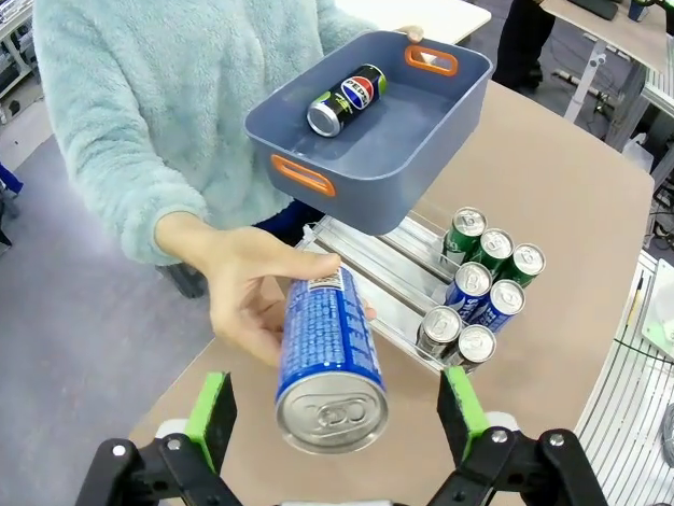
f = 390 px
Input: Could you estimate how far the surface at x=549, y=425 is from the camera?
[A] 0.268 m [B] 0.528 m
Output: [B]
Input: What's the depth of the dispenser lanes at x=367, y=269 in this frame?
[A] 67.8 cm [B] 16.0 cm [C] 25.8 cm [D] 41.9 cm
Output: [A]
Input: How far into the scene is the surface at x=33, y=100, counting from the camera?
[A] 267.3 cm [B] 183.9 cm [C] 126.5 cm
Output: [A]
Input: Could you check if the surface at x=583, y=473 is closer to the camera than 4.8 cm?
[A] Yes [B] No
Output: [B]
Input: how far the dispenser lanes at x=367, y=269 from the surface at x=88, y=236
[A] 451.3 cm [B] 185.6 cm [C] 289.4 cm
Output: [B]
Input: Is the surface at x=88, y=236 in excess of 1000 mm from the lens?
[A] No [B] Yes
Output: [B]
